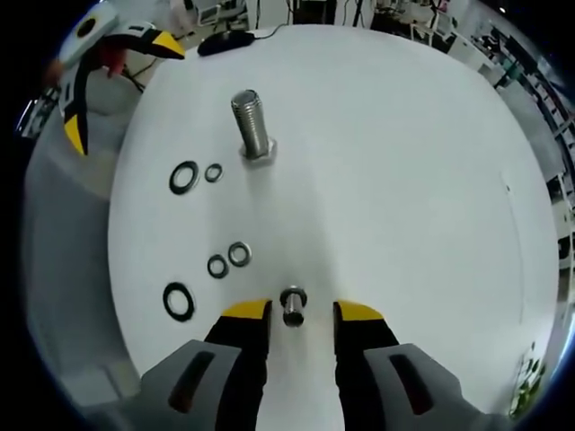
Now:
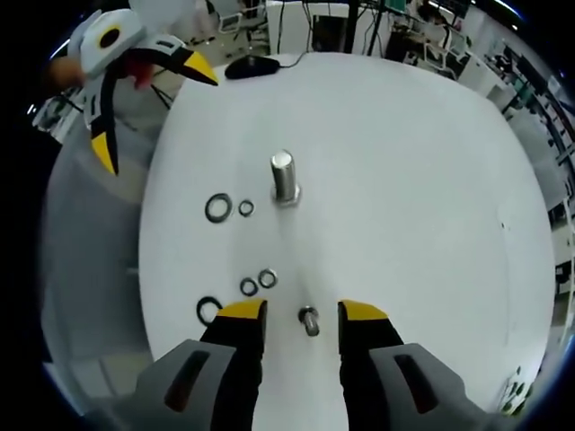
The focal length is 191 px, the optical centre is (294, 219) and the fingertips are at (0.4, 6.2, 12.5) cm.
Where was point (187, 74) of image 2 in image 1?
[155, 52]
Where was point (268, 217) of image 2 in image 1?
[238, 180]
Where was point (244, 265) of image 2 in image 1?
[213, 240]
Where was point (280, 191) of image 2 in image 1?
[248, 144]
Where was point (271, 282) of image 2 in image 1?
[243, 258]
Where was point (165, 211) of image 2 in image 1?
[132, 192]
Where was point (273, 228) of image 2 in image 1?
[244, 193]
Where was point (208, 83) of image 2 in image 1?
[176, 57]
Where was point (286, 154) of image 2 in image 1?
[248, 94]
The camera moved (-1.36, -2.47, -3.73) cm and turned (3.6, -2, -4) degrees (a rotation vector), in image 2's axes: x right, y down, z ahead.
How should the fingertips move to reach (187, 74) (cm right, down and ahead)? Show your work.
In image 1: (155, 52)
Lens distortion: too large to triangulate
Depth by eye ≈ 13.6 cm
Right of the camera ≈ -11.5 cm
Down from the camera ≈ -15.8 cm
Offset = (right, down, depth) - fingertips = (-11.5, -15.8, 13.6) - (0.4, 6.2, 12.5) = (-11.9, -22.0, 1.1) cm
Between the fingers? no
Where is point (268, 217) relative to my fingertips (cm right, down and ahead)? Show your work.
In image 1: (238, 180)
Lens distortion: small
With the camera's turn undone = (238, 180) rotated by (-3.6, 2, 4) degrees = (248, 189)
Disparity in y = 189 - 217 = -28 px
Pixels from centre = 189 - 219 = -30 px
Depth = (focal length · move down - pixels from centre · move ahead) / disparity = (191 · (-2.47) - (-30) · (-3.73)) / (-28) = (-471.77 - 111.9) / (-28) = -583.67 / (-28) = 20.8 cm
Right of the camera = (x - centre x) · depth / focal length = (268 - 294) · 20.8 / 191 = -2.8 cm
Down from the camera = (y - centre y) · depth / focal length = (217 - 219) · 20.8 / 191 = -0.2 cm
Offset = (right, down, depth) - fingertips = (-2.8, -0.2, 20.8) - (0.4, 6.2, 12.5) = (-3.2, -6.4, 8.3) cm
Between the fingers? no
